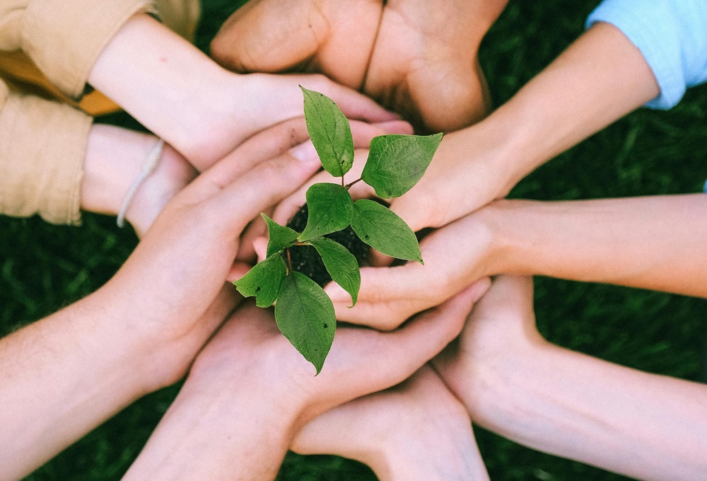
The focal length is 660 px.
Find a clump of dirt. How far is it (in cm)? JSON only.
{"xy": [313, 258], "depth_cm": 40.4}
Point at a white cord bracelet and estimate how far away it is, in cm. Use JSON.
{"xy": [141, 179], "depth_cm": 50.0}
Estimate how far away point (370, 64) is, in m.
0.503
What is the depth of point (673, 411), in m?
0.432
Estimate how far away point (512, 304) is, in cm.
48.3
